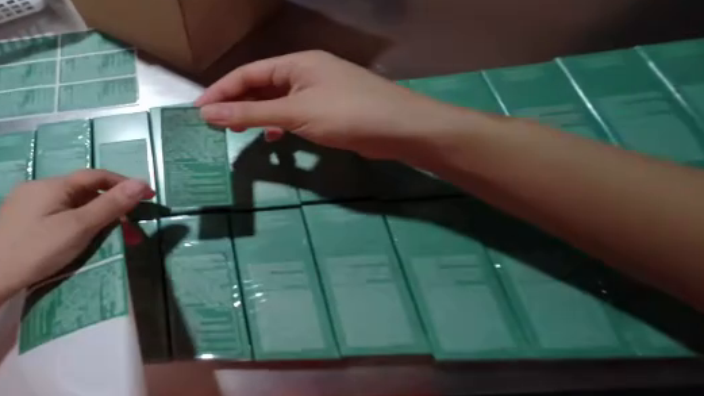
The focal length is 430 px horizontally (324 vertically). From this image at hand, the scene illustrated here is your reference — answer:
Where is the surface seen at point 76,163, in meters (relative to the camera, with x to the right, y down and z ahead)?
(-0.206, -0.031, 0.290)

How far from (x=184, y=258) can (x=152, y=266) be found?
25mm

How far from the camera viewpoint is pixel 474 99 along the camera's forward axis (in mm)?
368

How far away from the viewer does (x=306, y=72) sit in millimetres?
238

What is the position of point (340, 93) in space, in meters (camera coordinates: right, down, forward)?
(-0.004, -0.069, 0.228)

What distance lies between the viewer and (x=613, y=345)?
33.6 cm

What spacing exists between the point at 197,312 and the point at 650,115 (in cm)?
34.7

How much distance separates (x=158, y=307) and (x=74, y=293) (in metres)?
0.087

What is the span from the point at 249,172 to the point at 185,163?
0.251 ft

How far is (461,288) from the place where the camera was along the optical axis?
1.073 feet

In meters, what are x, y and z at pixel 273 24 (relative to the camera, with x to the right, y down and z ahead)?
(-0.065, -0.222, 0.406)

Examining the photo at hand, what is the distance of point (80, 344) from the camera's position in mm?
182

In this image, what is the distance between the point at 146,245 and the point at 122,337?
0.123 metres

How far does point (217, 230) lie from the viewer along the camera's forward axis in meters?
0.301

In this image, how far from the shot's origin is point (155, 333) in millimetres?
275

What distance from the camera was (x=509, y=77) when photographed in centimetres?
37.9

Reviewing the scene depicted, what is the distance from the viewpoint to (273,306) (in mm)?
296
